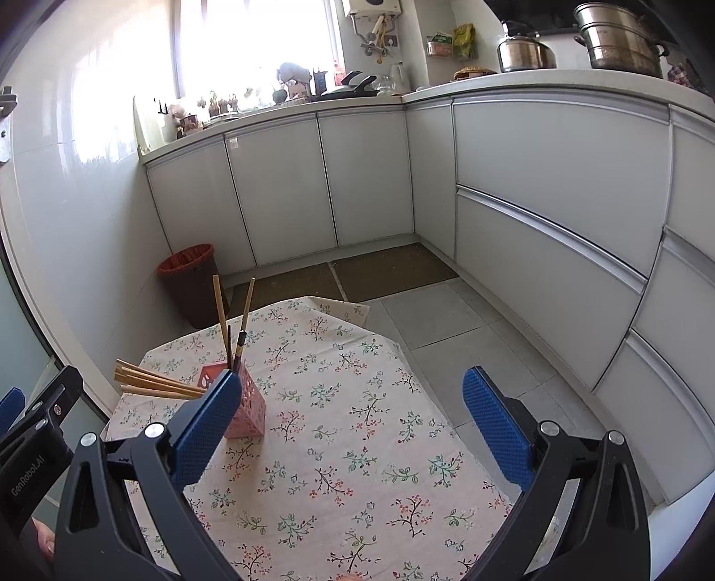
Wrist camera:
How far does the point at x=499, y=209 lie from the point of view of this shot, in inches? approx. 28in
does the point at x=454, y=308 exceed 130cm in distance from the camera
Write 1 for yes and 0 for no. 0
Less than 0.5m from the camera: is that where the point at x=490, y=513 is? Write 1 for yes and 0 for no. 1
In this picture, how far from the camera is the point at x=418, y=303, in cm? approx. 102cm
